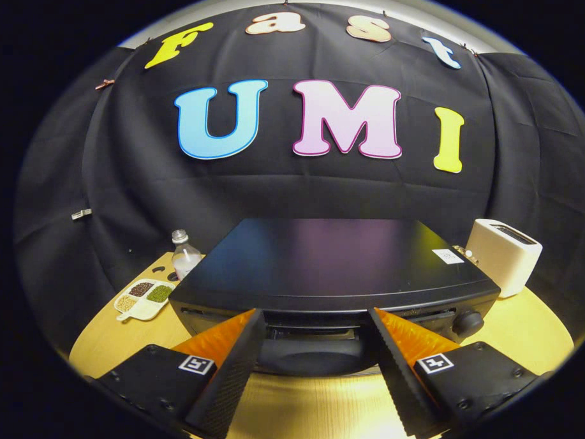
depth order the point at [193, 351] vs the handle bar at [311, 355] - farther: handle bar at [311, 355]
depth to the round knob at [467, 323] (mm): 125
foreground pick, the black toaster oven at [328, 261] vs the white divided dish at [144, 298]: black toaster oven
depth reading for the point at [187, 99] (mm): 532
depth margin the point at [346, 241] over the point at [231, 336] (mm): 148
the point at [184, 364] z distance from camera (mm): 59
camera range to the point at [405, 124] (mm): 569
